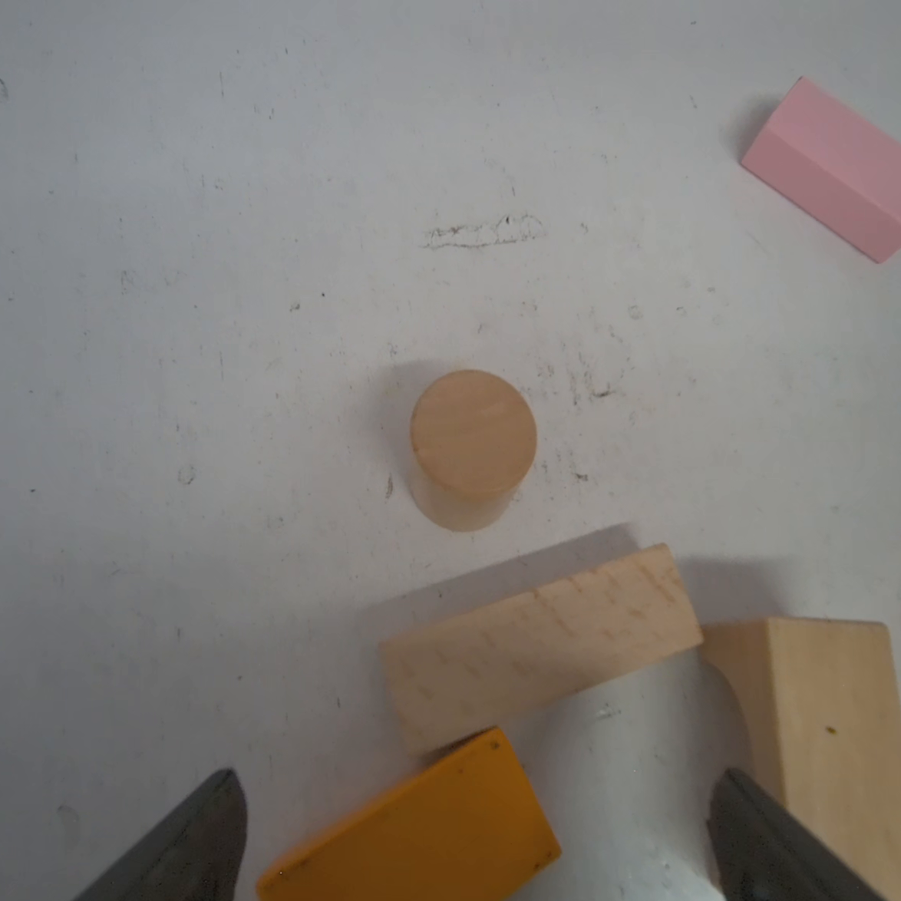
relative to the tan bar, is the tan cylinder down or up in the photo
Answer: Up
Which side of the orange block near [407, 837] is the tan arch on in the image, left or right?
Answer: Right
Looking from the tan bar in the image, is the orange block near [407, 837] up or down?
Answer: Down
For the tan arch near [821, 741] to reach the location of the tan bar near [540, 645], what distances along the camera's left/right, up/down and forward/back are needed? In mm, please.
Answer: 56 mm left, 15 mm up, 14 mm forward
